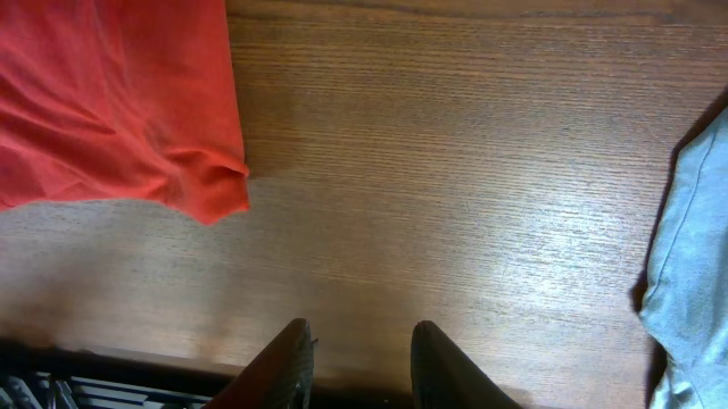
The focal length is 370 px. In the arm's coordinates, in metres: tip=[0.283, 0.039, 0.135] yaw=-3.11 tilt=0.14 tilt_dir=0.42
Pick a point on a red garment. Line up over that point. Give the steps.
Red garment: pixel (120, 123)
Spot straight below the gripper: (394, 150)
Error right in the image: about -0.173 m
Error up in the image: about 0.012 m
Image right, in the arm's axes = (cos(yaw), sin(yaw)) = (cos(-3.11), sin(-3.11)) = (-1.000, -0.032)
Image up, in the arm's axes = (-sin(yaw), cos(yaw)) = (0.032, -1.000)
Move = error right * image right + error up * image up = -0.173 * (-1.000, -0.032) + 0.012 * (0.032, -1.000) = (0.173, -0.006) m
New position = tip + move = (0.283, 0.039) + (0.173, -0.006) = (0.456, 0.033) m
Distance to move = sqrt(0.173^2 + (-0.006)^2) = 0.173 m
Lined up before moving (within 0.02 m)? 0.173 >= 0.02, so no
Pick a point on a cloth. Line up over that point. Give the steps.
Cloth: pixel (684, 314)
Spot straight below the gripper: (394, 150)
Error right in the image: about 0.187 m
Error up in the image: about -0.092 m
Image right, in the arm's axes = (cos(yaw), sin(yaw)) = (cos(-3.11), sin(-3.11)) = (-1.000, -0.032)
Image up, in the arm's axes = (-sin(yaw), cos(yaw)) = (0.032, -1.000)
Move = error right * image right + error up * image up = 0.187 * (-1.000, -0.032) + (-0.092) * (0.032, -1.000) = (-0.190, 0.086) m
New position = tip + move = (0.283, 0.039) + (-0.190, 0.086) = (0.093, 0.125) m
Distance to move = sqrt((-0.190)^2 + 0.086^2) = 0.209 m
Lined up before moving (within 0.02 m)? 0.209 >= 0.02, so no
